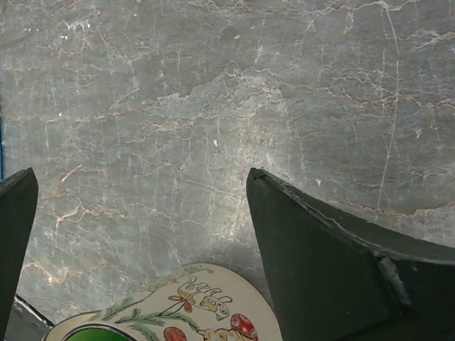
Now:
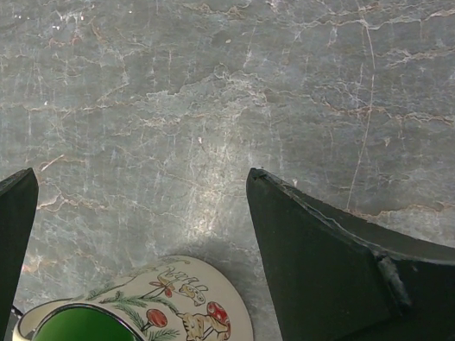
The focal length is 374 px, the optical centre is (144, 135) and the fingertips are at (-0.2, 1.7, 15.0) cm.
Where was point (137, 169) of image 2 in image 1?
[154, 176]
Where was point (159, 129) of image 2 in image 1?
[173, 134]
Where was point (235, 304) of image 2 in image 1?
[262, 314]
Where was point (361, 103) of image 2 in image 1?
[386, 92]
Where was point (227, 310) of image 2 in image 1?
[254, 322]
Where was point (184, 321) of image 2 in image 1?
[205, 338]
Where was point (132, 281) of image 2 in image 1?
[150, 296]
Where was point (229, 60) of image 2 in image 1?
[239, 57]
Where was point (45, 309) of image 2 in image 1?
[71, 323]
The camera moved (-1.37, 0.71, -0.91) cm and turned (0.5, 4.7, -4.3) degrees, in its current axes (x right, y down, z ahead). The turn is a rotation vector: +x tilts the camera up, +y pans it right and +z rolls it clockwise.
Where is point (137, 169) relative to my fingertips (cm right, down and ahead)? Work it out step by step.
Match in image 1: (154, 176)
Lens distortion: small
With the camera's turn undone = (154, 176) rotated by (-0.5, -4.7, 4.3) degrees = (120, 179)
Shift in x = 120 - 137 = -17 px
Pixels from centre = 120 - 144 = -24 px
Depth = (focal length * move right - pixels from centre * move ahead) / shift = (374 * (-1.37) - (-24) * (-0.91)) / (-17) = (-512.38 - 21.84) / (-17) = -534.22 / (-17) = 31.4 cm
Right of the camera = (x - centre x) * depth / focal length = (137 - 144) * 31.4 / 374 = -0.6 cm
Down from the camera = (y - centre y) * depth / focal length = (169 - 135) * 31.4 / 374 = 2.9 cm
Offset = (right, down, depth) - fingertips = (-0.6, 2.9, 31.4) - (-0.2, 1.7, 15.0) = (-0.4, 1.2, 16.4) cm
Between the fingers? no
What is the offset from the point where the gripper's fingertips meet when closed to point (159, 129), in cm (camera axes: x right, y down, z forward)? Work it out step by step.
Match in image 1: (173, 134)
Lens distortion: small
With the camera's turn undone = (173, 134) rotated by (-0.5, -4.7, 4.3) degrees = (142, 138)
Shift in x = 142 - 159 = -17 px
Pixels from centre = 142 - 144 = -2 px
Depth = (focal length * move right - pixels from centre * move ahead) / shift = (374 * (-1.37) - (-2) * (-0.91)) / (-17) = (-512.38 - 1.82) / (-17) = -514.2 / (-17) = 30.2 cm
Right of the camera = (x - centre x) * depth / focal length = (159 - 144) * 30.2 / 374 = 1.2 cm
Down from the camera = (y - centre y) * depth / focal length = (129 - 135) * 30.2 / 374 = -0.5 cm
Offset = (right, down, depth) - fingertips = (1.2, -0.5, 30.2) - (-0.2, 1.7, 15.0) = (1.4, -2.2, 15.2) cm
Between the fingers? no
